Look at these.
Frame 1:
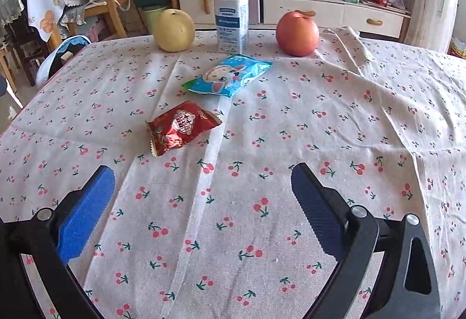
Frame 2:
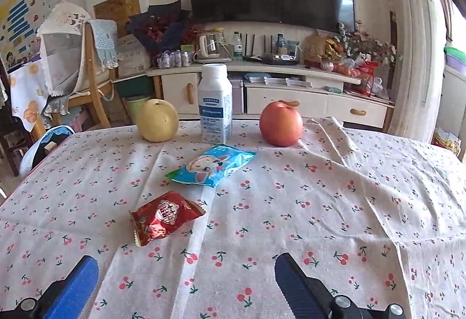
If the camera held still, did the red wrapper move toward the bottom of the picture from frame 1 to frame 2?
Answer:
yes
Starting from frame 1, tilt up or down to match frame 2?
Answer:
up
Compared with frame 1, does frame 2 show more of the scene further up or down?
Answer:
up
